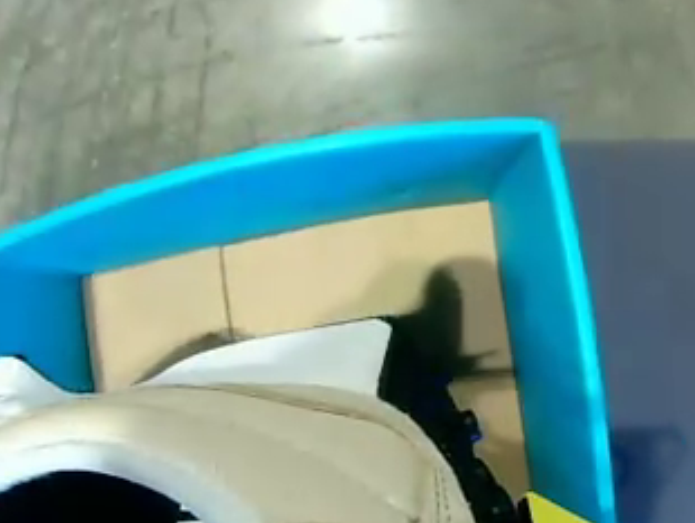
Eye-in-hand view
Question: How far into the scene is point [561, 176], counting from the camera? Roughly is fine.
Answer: I'd say 21 centimeters.

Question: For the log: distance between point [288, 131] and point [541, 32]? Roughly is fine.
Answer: I get 78 centimeters.

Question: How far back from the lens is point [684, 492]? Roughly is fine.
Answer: 30 centimeters, roughly.

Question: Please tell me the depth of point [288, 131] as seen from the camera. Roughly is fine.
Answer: Maybe 124 centimeters.

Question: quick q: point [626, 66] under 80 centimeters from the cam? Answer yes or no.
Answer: no

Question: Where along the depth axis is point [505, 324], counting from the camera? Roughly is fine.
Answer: Looks like 34 centimeters.

